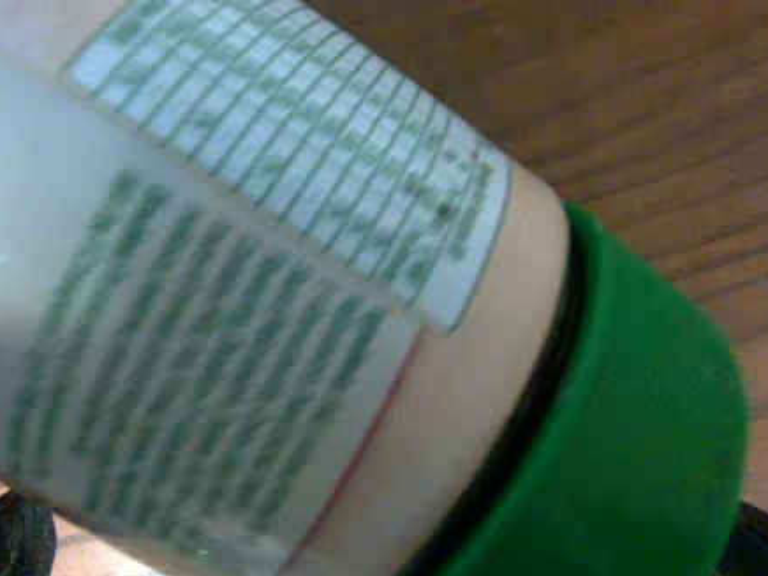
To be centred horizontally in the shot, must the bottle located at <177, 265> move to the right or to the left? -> right
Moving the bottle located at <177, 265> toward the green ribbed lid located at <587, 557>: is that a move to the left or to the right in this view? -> right
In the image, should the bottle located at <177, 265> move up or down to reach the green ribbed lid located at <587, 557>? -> down
